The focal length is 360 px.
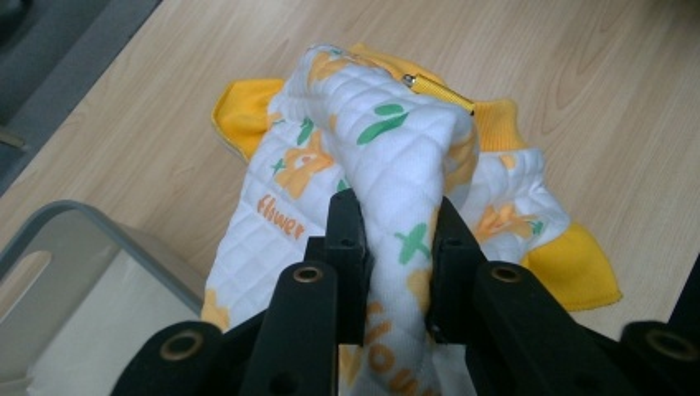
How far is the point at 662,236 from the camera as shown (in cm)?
26.9

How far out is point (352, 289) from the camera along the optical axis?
0.258 feet

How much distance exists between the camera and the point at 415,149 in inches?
3.64

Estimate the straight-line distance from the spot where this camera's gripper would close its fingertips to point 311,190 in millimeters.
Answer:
33

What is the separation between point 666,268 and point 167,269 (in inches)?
14.21

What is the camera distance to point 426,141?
9.3cm

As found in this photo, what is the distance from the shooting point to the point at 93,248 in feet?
1.05

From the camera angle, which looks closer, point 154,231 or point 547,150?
point 547,150

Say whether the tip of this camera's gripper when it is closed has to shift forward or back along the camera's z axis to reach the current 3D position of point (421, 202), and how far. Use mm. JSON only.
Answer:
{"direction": "back", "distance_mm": 28}

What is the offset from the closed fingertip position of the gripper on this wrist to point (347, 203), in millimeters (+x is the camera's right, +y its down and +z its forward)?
(-10, -6, -18)

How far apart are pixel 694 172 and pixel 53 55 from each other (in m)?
1.71

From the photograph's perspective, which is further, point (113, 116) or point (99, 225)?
point (113, 116)

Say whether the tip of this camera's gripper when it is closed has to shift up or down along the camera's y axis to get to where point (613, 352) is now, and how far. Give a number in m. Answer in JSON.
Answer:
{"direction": "down", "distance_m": 0.018}

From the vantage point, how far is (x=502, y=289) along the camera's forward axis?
67mm

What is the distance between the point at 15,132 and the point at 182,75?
1.22 m

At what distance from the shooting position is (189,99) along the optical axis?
1.268 ft

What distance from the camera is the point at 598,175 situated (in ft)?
0.95

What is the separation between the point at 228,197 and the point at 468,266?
0.30m

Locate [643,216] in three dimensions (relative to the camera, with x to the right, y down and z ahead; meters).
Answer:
(0.226, 0.014, 0.275)

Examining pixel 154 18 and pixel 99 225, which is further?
pixel 154 18

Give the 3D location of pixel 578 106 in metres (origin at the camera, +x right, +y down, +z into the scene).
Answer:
(0.197, -0.080, 0.308)

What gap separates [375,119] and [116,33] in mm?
1502

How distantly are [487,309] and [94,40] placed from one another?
160.1 cm

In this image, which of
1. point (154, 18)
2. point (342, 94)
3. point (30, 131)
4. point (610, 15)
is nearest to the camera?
point (342, 94)

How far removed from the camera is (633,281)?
26.4cm

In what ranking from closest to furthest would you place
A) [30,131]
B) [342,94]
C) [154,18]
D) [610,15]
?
1. [342,94]
2. [610,15]
3. [154,18]
4. [30,131]

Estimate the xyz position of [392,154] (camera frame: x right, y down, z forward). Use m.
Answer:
(0.011, -0.012, 0.094)
